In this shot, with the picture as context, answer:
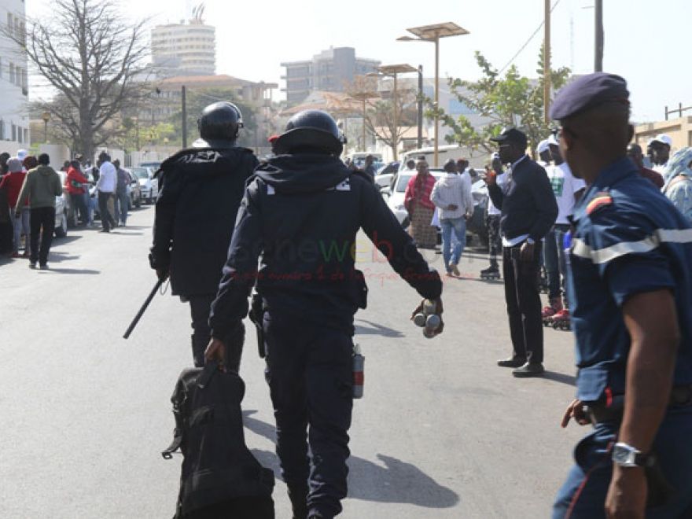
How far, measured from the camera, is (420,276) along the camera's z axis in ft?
14.5

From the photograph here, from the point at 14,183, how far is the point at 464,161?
346 inches

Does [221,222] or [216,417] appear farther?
[221,222]

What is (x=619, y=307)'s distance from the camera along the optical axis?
2516mm

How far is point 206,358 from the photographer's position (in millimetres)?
4265

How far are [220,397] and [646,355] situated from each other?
2143 millimetres

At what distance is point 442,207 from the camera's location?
1536 cm

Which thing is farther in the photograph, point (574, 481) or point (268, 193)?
point (268, 193)

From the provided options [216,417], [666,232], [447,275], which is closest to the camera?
[666,232]

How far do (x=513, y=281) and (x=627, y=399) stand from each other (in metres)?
5.66

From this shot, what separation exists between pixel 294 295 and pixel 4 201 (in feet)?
49.6

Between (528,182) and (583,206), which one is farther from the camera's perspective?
(528,182)

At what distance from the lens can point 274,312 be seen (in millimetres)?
4228

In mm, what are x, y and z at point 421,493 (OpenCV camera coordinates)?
(380, 1185, 5037)

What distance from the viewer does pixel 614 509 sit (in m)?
2.42

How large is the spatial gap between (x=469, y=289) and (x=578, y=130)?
11434 millimetres

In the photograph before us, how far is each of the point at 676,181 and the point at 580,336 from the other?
6.58 meters

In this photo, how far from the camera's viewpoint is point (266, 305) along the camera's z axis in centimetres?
428

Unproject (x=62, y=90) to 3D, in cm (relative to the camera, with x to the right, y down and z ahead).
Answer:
(-1576, -938, 5540)

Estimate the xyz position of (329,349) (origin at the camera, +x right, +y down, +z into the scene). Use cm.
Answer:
(-7, 38, 415)

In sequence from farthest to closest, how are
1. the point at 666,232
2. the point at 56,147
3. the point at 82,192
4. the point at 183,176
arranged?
the point at 56,147, the point at 82,192, the point at 183,176, the point at 666,232

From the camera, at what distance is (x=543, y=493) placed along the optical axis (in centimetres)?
503

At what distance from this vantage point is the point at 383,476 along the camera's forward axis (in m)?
5.33
